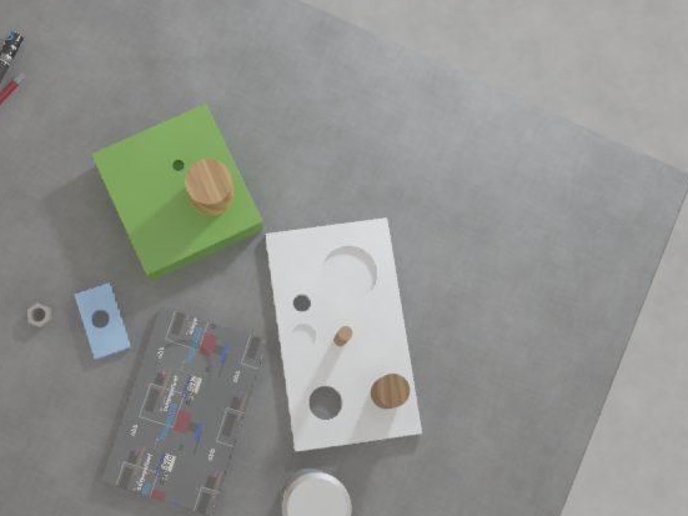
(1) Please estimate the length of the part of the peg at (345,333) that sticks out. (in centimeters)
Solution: 6
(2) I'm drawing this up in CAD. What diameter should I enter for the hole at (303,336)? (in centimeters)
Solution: 2
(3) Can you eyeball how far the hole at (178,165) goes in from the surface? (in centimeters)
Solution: 1
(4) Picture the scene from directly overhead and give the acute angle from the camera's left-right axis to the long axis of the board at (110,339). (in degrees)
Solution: 70
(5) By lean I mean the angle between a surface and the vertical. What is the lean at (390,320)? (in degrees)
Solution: 90
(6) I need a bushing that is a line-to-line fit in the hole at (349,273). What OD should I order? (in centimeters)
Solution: 5
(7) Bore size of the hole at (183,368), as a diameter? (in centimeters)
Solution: 5
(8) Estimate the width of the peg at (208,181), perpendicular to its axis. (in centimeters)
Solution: 4
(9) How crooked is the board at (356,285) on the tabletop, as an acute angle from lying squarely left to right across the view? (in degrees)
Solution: 81
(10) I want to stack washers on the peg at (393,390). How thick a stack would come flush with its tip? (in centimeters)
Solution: 5
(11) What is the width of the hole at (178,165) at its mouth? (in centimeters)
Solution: 1
